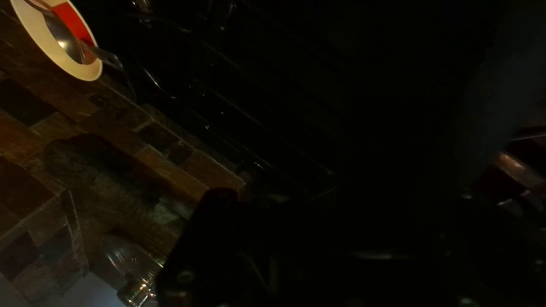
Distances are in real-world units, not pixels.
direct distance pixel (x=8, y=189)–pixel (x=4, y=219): 42 mm
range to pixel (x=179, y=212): 430 mm
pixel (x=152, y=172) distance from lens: 499 mm
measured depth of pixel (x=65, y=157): 408 mm
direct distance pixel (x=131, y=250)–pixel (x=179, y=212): 97 mm
